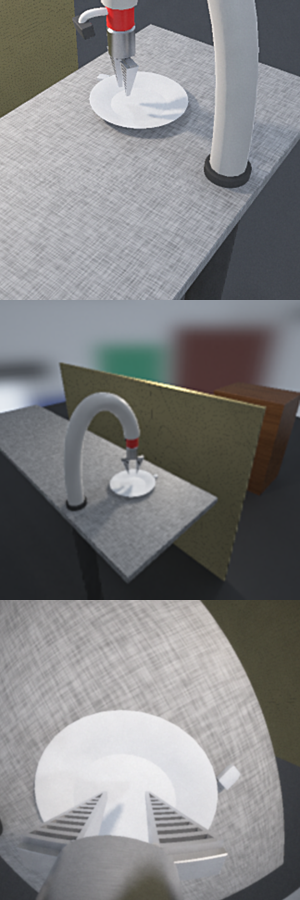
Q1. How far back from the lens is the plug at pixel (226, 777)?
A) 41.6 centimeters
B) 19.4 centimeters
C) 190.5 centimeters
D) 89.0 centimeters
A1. B

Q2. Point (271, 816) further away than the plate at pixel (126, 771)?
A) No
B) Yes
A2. B

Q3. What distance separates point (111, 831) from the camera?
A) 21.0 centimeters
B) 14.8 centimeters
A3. A

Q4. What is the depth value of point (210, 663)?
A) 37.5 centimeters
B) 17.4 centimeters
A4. B

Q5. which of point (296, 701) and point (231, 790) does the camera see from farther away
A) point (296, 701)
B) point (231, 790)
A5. A

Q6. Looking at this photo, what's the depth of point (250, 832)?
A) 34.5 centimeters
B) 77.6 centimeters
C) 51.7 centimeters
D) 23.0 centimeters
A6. D

